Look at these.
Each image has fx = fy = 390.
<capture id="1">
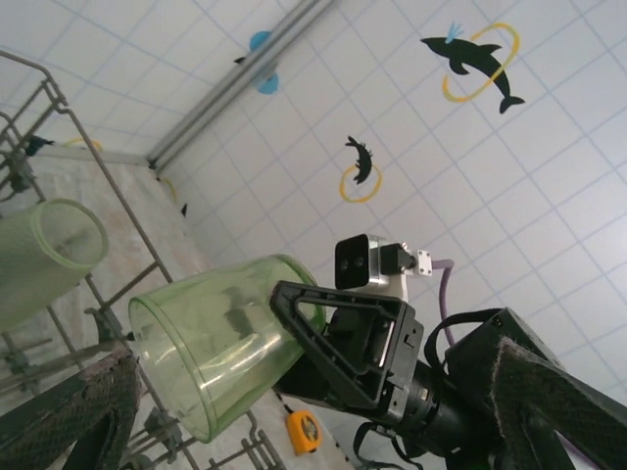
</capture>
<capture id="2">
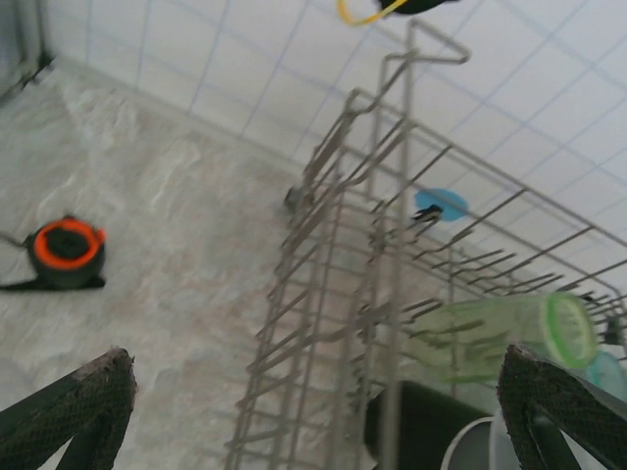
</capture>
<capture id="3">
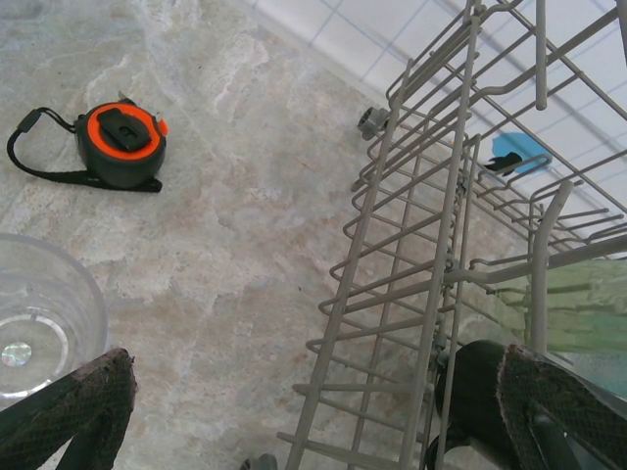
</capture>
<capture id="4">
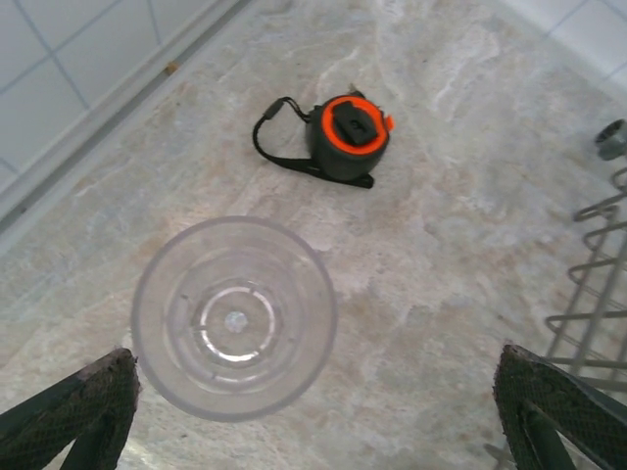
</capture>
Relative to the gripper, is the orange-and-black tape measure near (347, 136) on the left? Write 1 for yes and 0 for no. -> 0
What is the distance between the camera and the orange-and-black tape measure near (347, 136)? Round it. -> roughly 25 centimeters
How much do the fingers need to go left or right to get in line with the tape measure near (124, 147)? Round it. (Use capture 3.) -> 13 centimeters to the left
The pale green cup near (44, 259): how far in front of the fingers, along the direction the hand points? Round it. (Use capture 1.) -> roughly 15 centimeters
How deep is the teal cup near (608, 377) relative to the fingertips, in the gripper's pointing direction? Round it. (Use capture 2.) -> roughly 19 centimeters
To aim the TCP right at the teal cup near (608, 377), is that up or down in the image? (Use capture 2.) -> down
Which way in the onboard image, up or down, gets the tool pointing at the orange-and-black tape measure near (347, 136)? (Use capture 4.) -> up
